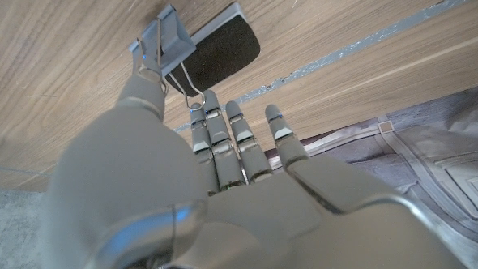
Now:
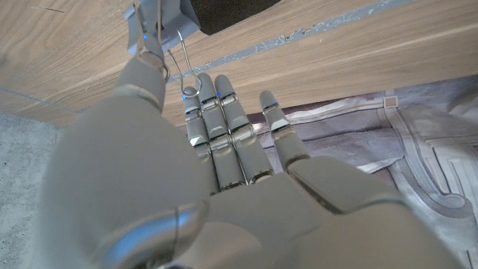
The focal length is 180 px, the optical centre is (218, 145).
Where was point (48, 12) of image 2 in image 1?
[42, 98]
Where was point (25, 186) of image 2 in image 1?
[18, 267]
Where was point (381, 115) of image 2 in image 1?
[381, 141]
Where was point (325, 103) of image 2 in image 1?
[320, 136]
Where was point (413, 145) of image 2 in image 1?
[423, 169]
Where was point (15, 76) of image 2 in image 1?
[14, 155]
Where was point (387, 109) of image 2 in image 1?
[385, 135]
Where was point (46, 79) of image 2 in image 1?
[43, 154]
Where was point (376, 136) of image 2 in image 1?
[381, 163]
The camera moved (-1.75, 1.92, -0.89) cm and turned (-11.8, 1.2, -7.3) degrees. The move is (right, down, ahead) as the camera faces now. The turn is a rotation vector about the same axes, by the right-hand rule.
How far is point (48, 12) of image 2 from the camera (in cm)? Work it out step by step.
Match in image 1: (42, 98)
Lens distortion: small, but non-square pixels can throw off triangulation
Depth ≈ 24.4 cm
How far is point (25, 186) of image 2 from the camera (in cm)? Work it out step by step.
Match in image 1: (18, 267)
Lens distortion: small, but non-square pixels can throw off triangulation
Depth ≈ 62.4 cm
